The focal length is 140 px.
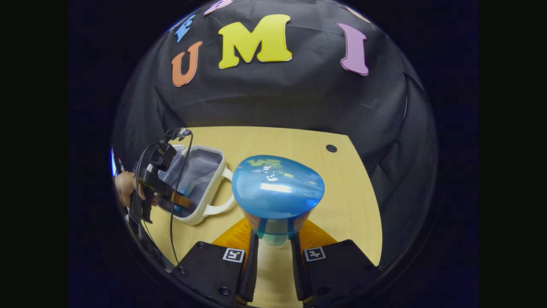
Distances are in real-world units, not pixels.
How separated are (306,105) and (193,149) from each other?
20.97 inches

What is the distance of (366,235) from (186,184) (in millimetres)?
602

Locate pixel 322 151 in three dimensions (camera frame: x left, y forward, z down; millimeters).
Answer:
(-217, 559, -74)

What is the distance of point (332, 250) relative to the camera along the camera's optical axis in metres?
0.066

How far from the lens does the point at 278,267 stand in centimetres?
24.6

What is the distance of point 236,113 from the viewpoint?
0.671 metres

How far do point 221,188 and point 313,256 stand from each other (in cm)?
40.7

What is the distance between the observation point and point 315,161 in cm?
51.3

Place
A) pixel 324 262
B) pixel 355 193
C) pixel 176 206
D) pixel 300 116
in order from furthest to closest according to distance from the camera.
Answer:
pixel 300 116 → pixel 355 193 → pixel 176 206 → pixel 324 262

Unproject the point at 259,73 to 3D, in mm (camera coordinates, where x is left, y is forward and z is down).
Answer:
(46, 481, -459)

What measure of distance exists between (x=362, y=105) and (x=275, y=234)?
759 mm

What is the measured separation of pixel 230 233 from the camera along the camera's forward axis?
0.322 feet

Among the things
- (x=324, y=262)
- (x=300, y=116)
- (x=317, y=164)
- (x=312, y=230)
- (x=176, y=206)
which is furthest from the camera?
(x=300, y=116)

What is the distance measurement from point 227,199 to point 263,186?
36.9cm

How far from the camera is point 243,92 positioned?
1.866 ft

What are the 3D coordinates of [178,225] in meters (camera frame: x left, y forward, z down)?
(0.277, 0.321, 0.201)

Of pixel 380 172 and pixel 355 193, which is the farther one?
pixel 380 172

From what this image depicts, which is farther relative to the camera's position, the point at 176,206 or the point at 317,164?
the point at 317,164

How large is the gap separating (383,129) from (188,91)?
3.908 ft

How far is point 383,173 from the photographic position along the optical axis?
841 mm

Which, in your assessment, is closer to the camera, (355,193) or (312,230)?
(312,230)

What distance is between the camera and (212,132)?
65.7cm

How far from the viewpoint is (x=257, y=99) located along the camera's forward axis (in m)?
0.587
